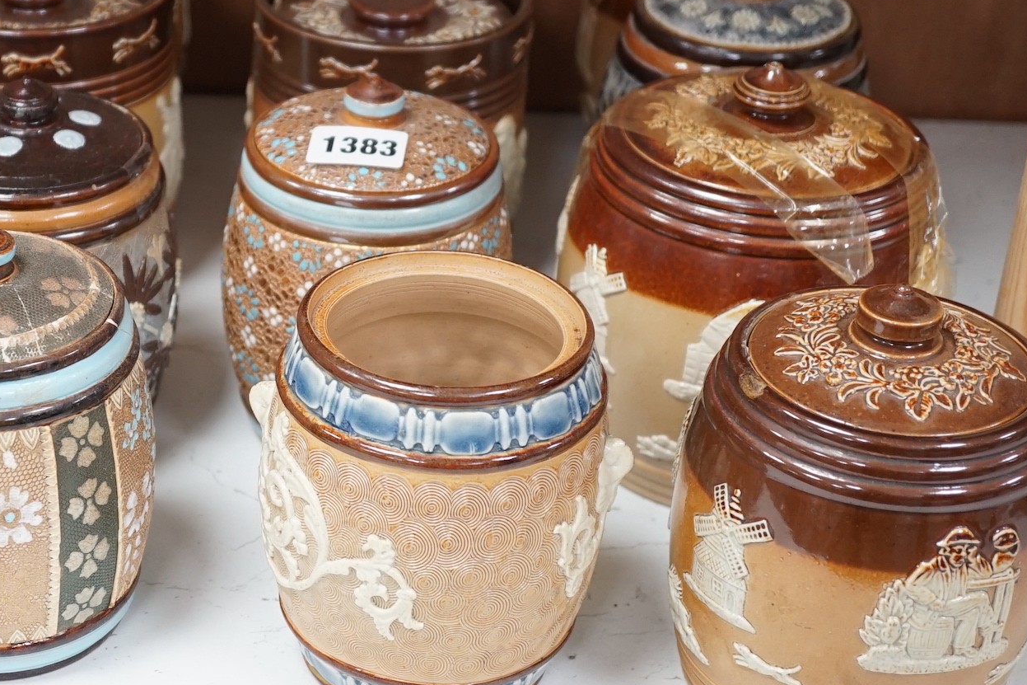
Which of the turquoise banded jar seen at column 349, row 199 and the brown glazed lid seen at column 888, row 396 is at the greater distance from the camera? -> The turquoise banded jar
Estimate how far the brown glazed lid seen at column 888, row 396 lies from the turquoise banded jar seen at column 349, row 199 in the physical scene. Measure in inches. -> 9.0 in
The blue banded jar seen at column 434, row 481 — depth? Measure in inches. -> 35.1 in
